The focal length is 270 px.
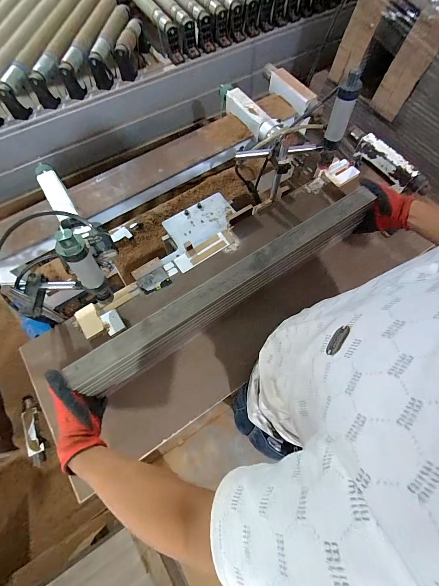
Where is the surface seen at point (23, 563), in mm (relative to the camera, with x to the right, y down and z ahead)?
(-755, 1039, 1035)

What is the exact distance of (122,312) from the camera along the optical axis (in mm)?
685

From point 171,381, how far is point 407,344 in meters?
0.546

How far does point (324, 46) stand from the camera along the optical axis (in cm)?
148.5

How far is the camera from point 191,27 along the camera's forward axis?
3.762 ft

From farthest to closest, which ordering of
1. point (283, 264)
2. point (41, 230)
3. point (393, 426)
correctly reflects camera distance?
point (41, 230) > point (283, 264) > point (393, 426)

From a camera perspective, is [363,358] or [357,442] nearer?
[357,442]

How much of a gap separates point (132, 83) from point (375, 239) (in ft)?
3.819

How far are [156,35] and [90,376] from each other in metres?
1.372

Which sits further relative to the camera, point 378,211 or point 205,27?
point 205,27

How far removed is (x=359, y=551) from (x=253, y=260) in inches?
18.99

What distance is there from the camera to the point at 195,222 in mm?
879

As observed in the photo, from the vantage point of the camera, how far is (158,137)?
1383mm

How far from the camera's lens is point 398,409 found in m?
0.163

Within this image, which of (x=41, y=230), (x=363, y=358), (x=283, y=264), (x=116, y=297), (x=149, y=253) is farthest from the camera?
(x=149, y=253)

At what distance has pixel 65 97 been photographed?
3.510 feet

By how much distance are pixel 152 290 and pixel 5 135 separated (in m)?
0.943

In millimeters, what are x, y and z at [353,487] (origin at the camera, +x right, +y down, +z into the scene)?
(73, 106, 147)

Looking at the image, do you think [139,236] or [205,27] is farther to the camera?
[205,27]

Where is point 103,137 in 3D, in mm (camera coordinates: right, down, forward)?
(-542, -727, 1261)

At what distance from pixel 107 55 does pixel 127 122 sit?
0.239 m

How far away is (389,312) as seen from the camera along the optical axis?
0.224m

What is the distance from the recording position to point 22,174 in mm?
1195
